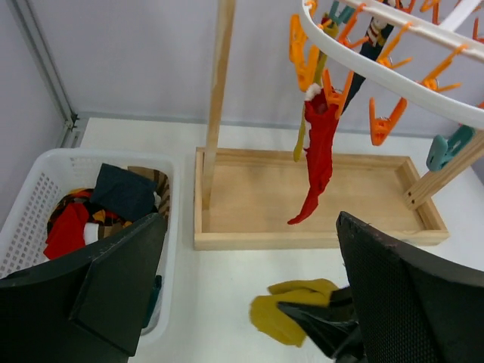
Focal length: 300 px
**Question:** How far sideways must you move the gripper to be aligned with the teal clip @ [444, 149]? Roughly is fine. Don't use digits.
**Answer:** one hundred eighty-three millimetres right

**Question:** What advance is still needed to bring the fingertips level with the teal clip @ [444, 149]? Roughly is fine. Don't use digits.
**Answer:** one hundred nineteen millimetres

